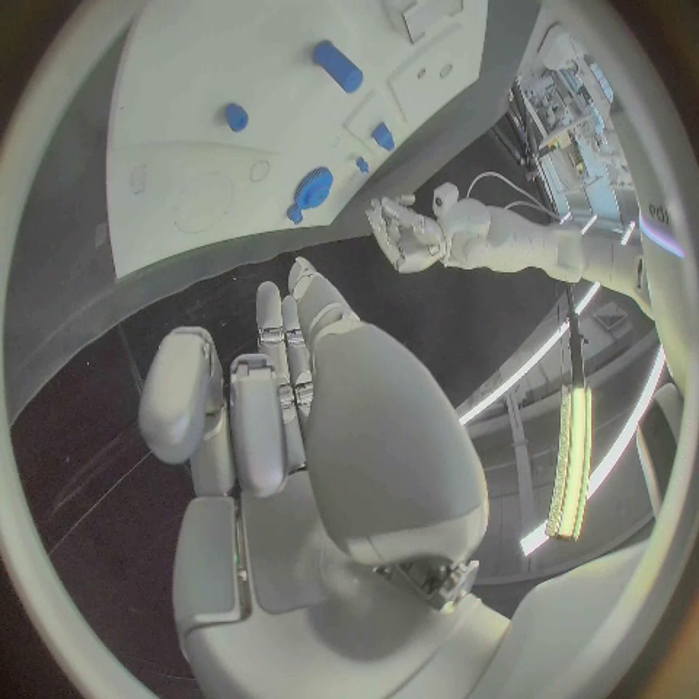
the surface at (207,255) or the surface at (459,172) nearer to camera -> surface at (207,255)
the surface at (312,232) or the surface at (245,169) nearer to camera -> surface at (245,169)
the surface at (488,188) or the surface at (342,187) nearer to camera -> surface at (342,187)
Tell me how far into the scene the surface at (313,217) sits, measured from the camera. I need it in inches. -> 13.7
